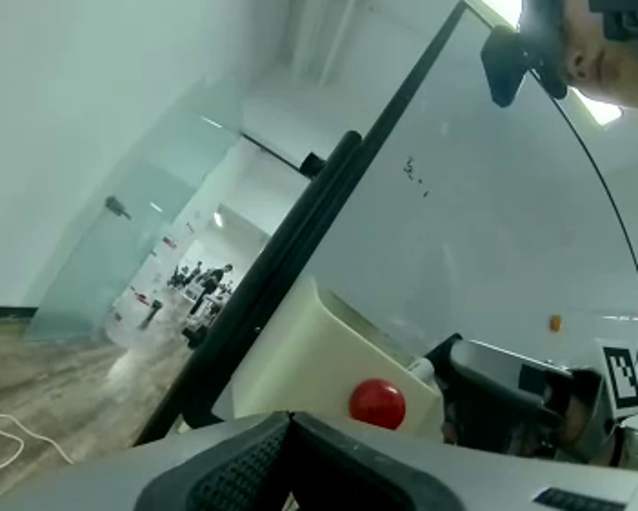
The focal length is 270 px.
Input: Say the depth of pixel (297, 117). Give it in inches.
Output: approximately 110.1 in
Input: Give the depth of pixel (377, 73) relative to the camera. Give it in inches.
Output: approximately 102.3 in
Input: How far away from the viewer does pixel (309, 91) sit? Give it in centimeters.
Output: approximately 287.5 cm
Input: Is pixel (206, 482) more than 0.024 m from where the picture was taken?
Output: yes
